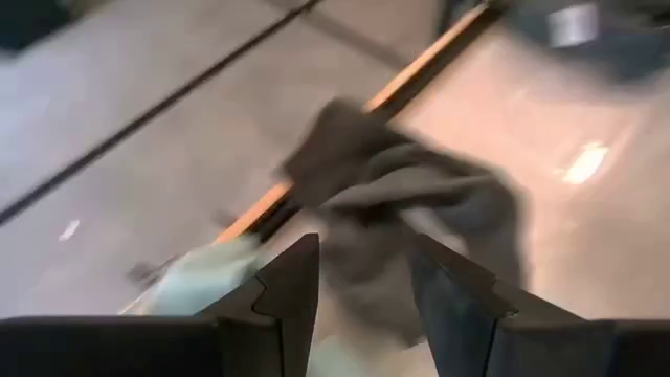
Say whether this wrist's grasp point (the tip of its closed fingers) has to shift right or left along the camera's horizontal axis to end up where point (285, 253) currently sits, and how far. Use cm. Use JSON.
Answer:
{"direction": "left", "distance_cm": 2.4}

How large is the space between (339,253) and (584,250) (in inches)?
9.92

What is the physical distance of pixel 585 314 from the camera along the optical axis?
0.32 meters

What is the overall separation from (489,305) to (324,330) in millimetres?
293

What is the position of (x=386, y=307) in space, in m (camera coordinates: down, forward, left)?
(0.109, 0.319, -0.047)

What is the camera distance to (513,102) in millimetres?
441

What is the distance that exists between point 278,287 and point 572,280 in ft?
1.20

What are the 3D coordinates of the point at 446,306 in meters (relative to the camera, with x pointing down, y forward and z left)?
(0.027, 0.079, -0.025)

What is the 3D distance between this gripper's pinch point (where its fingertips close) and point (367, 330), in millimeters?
246

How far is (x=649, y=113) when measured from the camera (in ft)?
1.37

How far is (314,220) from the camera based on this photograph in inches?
14.97

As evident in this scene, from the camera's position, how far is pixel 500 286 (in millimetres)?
70

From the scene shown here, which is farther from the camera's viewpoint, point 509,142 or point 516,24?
point 516,24

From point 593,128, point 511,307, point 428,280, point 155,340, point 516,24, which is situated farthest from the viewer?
point 516,24

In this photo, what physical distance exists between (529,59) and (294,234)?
406 mm

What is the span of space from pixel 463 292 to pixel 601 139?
0.45 meters

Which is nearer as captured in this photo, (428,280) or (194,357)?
(194,357)

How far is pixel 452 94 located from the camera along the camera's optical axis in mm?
454

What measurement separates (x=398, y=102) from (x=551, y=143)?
193 mm

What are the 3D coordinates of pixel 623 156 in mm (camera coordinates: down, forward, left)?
(-41, 393, -335)

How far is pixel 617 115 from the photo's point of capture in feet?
1.38

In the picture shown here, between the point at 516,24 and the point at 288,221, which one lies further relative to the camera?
the point at 516,24

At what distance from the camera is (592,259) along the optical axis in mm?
341

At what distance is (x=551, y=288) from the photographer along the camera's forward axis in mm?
330

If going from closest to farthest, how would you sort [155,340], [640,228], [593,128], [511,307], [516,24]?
[155,340] < [511,307] < [640,228] < [593,128] < [516,24]

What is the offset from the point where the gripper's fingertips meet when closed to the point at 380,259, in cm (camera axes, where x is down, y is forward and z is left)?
(4.9, 23.3, -3.4)

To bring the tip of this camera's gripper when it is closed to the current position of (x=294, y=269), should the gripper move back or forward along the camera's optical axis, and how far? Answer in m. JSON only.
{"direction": "back", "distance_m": 0.031}
